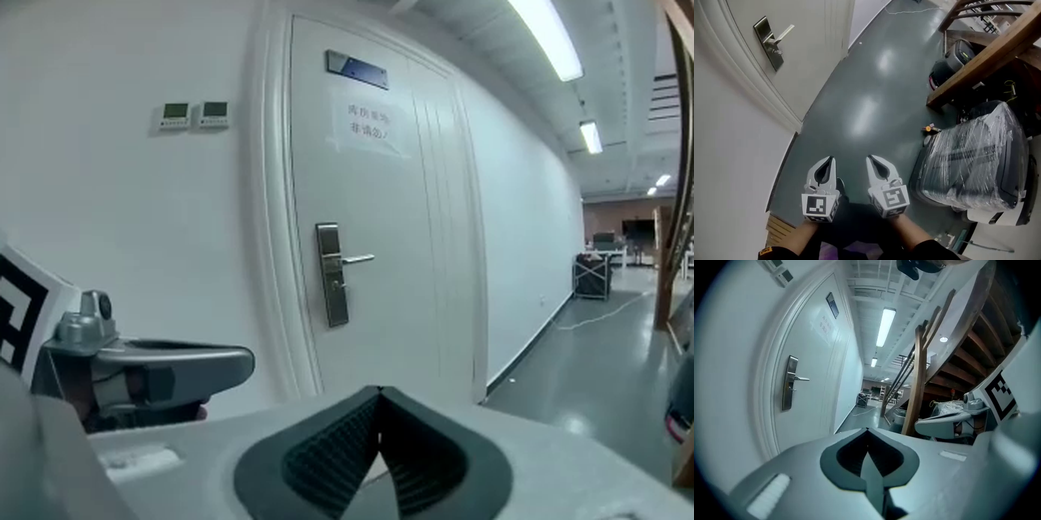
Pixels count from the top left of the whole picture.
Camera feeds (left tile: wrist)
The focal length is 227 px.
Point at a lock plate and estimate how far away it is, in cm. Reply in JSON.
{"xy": [334, 275], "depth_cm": 69.2}
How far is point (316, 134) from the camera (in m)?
0.641
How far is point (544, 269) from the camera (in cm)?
187.3
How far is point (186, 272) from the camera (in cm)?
46.0
